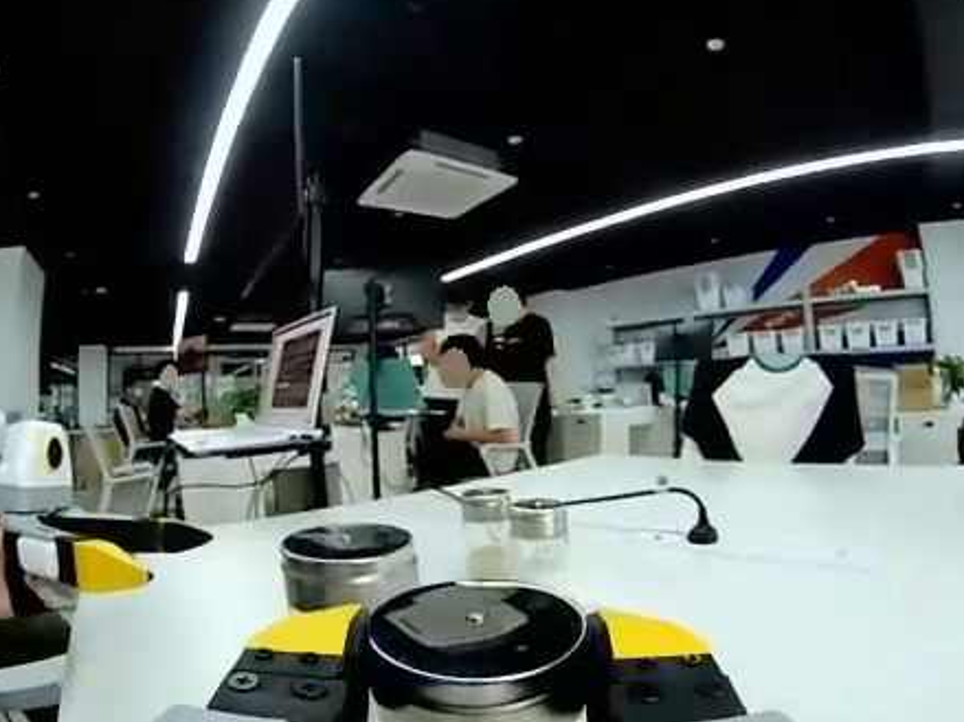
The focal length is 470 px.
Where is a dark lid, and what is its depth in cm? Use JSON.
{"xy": [339, 538], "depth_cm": 17.2}
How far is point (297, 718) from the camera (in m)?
0.059
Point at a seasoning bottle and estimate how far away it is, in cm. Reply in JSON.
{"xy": [475, 659], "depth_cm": 8.4}
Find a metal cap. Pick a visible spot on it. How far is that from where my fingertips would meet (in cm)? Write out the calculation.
Where the fingertips would meet: pixel (516, 595), depth ≈ 12.8 cm
Metal cap: pixel (539, 516), depth ≈ 34.2 cm
Ahead = object depth − fingertip depth = 34.2 − 12.8 = 21.4 cm
Right of the fingertips ≈ 3.5 cm
Down from the fingertips ≈ 2.9 cm
Straight-line distance = √(ahead² + right² + down²) = √(21.4² + 3.5² + 2.9²) = 21.9 cm
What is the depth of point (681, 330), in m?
3.662
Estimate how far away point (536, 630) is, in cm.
9.3
